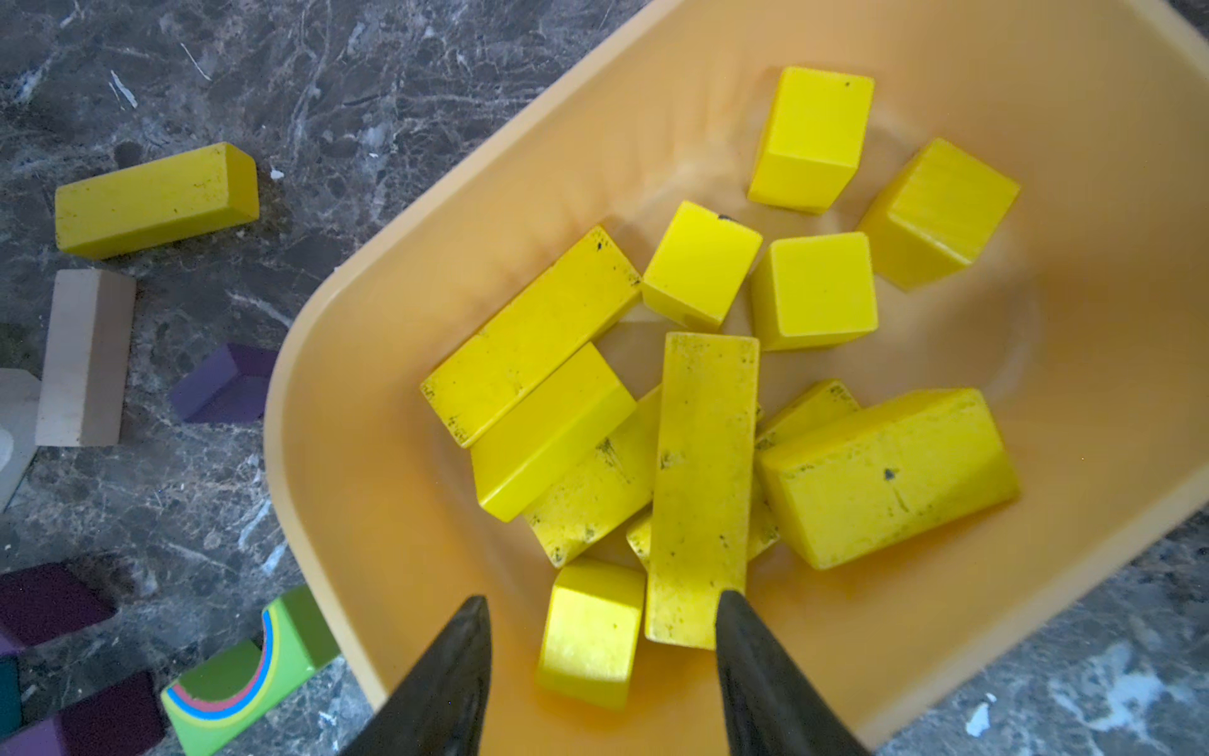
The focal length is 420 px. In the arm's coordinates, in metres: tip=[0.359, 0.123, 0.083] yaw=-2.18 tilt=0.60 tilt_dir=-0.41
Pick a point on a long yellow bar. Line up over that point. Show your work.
Long yellow bar: at (711, 366)
Spot straight below the gripper: (625, 548)
Error right in the picture ≈ 0.028 m
Error up in the picture ≈ 0.059 m
Picture right, in the arm's axes = (cos(yaw), sin(yaw)) = (cos(-2.18), sin(-2.18)) = (-0.572, -0.820)
Picture up, in the arm's axes = (-sin(yaw), cos(yaw)) = (0.820, -0.572)
Move = error right × picture right + error up × picture up = 0.028 × (-0.572, -0.820) + 0.059 × (0.820, -0.572) = (0.032, -0.057) m
Goal = tip + move = (0.359, 0.123) + (0.032, -0.057) = (0.391, 0.066) m
Distance to move = √(0.032² + (-0.057)²) = 0.065 m
Lined up already (within 0.02 m)? 0.065 ≥ 0.02, so no
